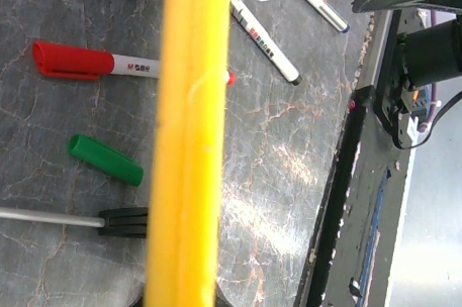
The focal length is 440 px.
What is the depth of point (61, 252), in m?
0.214
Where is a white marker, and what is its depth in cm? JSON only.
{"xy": [242, 13], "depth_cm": 31.6}
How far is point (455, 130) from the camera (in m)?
0.675
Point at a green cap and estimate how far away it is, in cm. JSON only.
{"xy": [87, 147], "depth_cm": 21.8}
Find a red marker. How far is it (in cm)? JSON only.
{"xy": [69, 62], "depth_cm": 21.2}
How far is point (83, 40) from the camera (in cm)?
22.8
